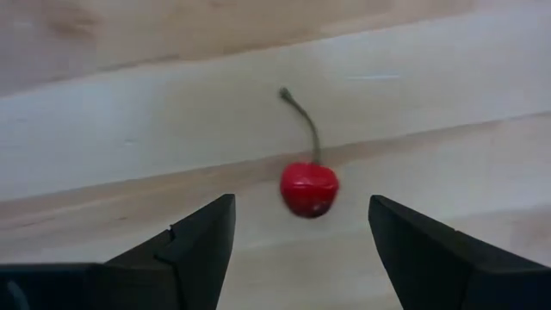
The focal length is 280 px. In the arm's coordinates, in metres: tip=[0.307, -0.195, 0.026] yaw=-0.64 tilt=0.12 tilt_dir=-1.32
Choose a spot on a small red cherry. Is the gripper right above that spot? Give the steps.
Small red cherry: pixel (309, 189)
Going straight down, the gripper lands at: (298, 191)
Offset right in the picture: about 0.004 m
Offset up in the picture: about 0.001 m
Picture right, in the arm's axes = (cos(yaw), sin(yaw)) = (cos(-0.64), sin(-0.64)) = (0.802, -0.597)
Picture up, in the arm's axes = (-sin(yaw), cos(yaw)) = (0.597, 0.802)
Move = offset right * picture right + offset up * picture up = 0.004 * (0.802, -0.597) + 0.001 * (0.597, 0.802) = (0.004, -0.002) m
New position = tip + move = (0.307, -0.195) + (0.004, -0.002) = (0.311, -0.197) m
Distance to move = sqrt(0.004^2 + (-0.002)^2) = 0.004 m
Lined up (within 0.02 m)? 0.004 < 0.02, so yes
